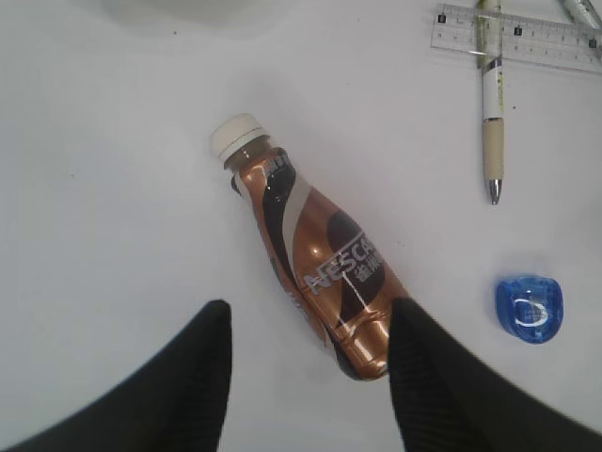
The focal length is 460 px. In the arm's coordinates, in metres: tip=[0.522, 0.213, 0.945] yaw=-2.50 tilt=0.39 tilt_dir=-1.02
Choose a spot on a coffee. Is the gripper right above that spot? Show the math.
Coffee: pixel (314, 278)
Spot straight below the gripper: (297, 273)
Offset right in the picture ≈ 0.008 m
Offset up in the picture ≈ -0.002 m
Picture right, in the arm's axes = (cos(yaw), sin(yaw)) = (cos(-2.50), sin(-2.50)) = (-0.801, -0.598)
Picture up, in the arm's axes = (-sin(yaw), cos(yaw)) = (0.598, -0.801)
Move = offset right * picture right + offset up * picture up = 0.008 * (-0.801, -0.598) + (-0.002) * (0.598, -0.801) = (-0.008, -0.003) m
New position = tip + move = (0.522, 0.213) + (-0.008, -0.003) = (0.514, 0.210) m
Length of the move = sqrt((-0.008)^2 + (-0.003)^2) = 0.009 m
Lined up (within 0.02 m)? 0.009 < 0.02, so yes
